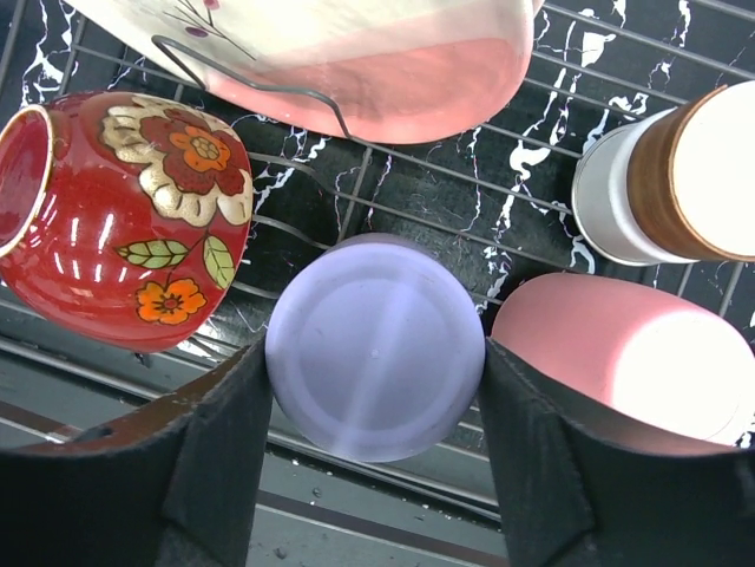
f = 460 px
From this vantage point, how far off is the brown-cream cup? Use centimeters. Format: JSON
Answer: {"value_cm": 17.5}
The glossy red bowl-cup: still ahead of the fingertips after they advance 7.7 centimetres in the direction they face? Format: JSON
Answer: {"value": false}
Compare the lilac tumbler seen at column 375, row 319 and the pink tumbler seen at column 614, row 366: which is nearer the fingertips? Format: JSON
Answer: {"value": "lilac tumbler"}
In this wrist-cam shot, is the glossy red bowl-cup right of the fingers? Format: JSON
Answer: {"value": false}
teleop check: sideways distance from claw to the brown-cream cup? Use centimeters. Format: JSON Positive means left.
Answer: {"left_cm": -10.9}
